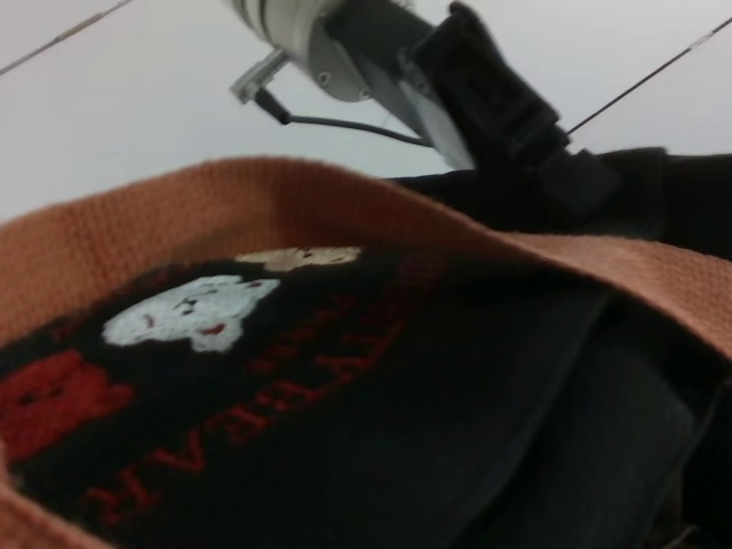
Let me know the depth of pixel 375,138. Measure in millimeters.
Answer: 798 mm
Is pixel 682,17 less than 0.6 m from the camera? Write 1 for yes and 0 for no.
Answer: 0
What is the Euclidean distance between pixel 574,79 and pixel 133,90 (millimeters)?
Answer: 529 mm
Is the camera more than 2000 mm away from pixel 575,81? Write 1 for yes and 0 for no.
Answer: 0
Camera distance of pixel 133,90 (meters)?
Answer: 0.676 m
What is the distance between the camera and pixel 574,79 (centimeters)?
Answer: 87.5 cm
